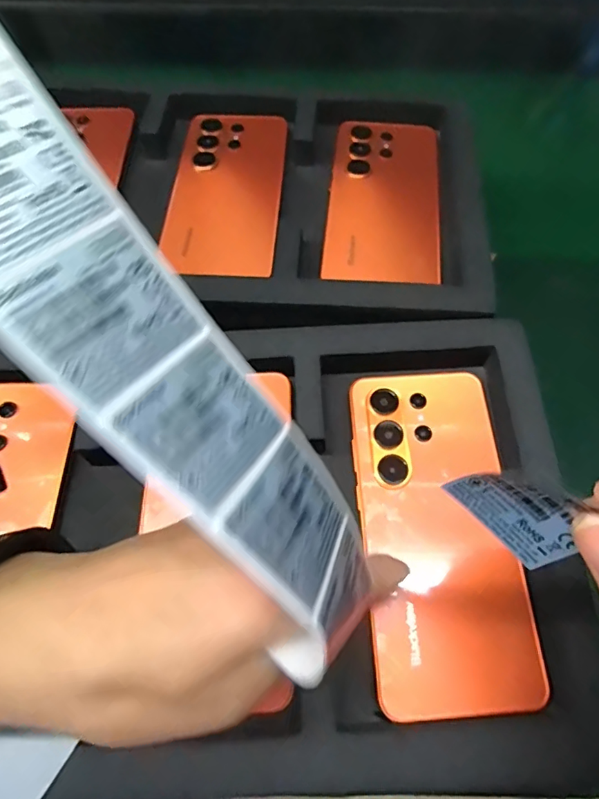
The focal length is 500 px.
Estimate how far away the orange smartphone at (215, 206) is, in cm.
35.8
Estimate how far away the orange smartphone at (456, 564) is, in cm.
25.5
